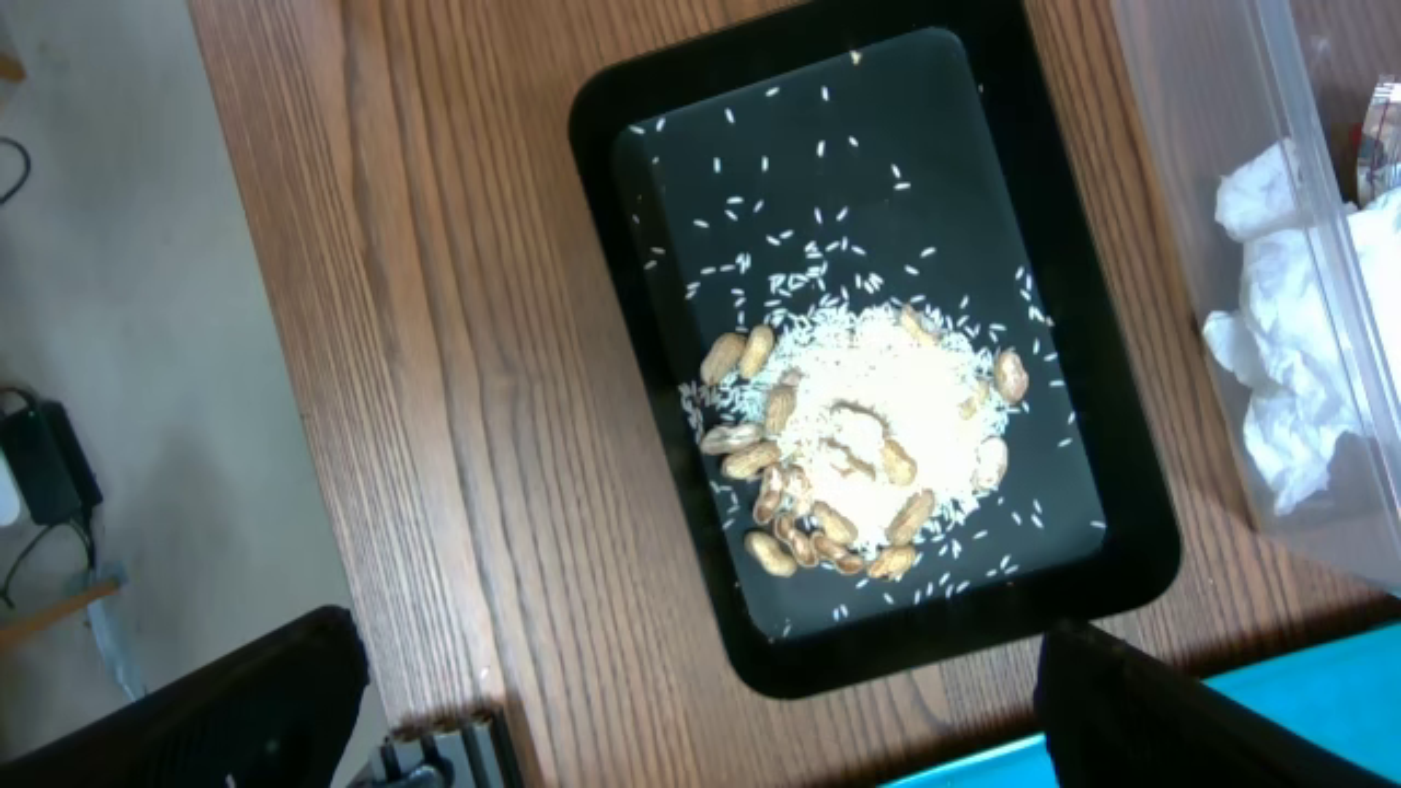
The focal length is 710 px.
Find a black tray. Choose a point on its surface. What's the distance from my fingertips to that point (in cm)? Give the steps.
Where the fingertips would meet: at (695, 648), depth ~ 9.5 cm
Black tray: at (990, 206), depth ~ 31.7 cm
Ahead = object depth - fingertip depth = 31.7 - 9.5 = 22.2 cm
Right of the fingertips ~ 13.0 cm
Down from the fingertips ~ -11.8 cm
Distance = sqrt(ahead**2 + right**2 + down**2) = sqrt(22.2**2 + 13.0**2 + (-11.8)**2) = 28.3 cm
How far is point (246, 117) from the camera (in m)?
0.341
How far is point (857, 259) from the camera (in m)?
0.320
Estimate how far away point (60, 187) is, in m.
1.175
